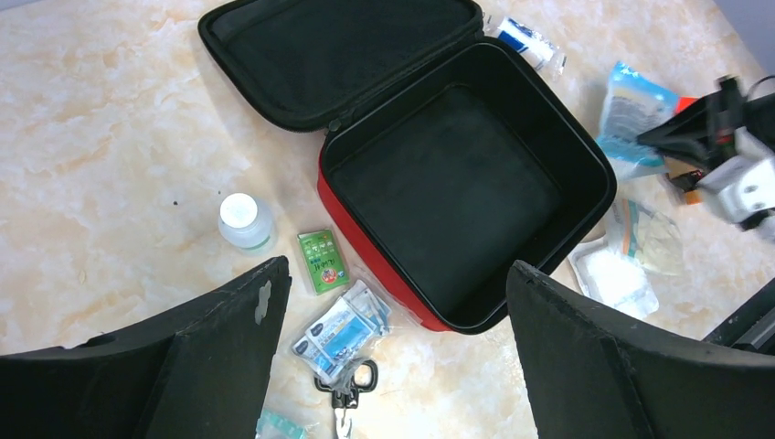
Question: Suppose a pointer is wrongly resting on the white bottle seen at (x=246, y=223) instead of the kit. To fix it, should it slide left or right in the picture?
Answer: right

Question: If the camera's view of one object were obstructed by the other after lining them up, which would be doing the obstructing, the kit or the white bottle seen at (x=246, y=223)?
Answer: the white bottle

Question: Leave the leftmost of the two items and take the other. Which one gets taken, the white bottle seen at (x=246, y=223) or the kit?
Answer: the kit

Question: Relative to the kit, does the white bottle seen at (x=246, y=223) belong to the foreground or the background of the shot?
Answer: the foreground

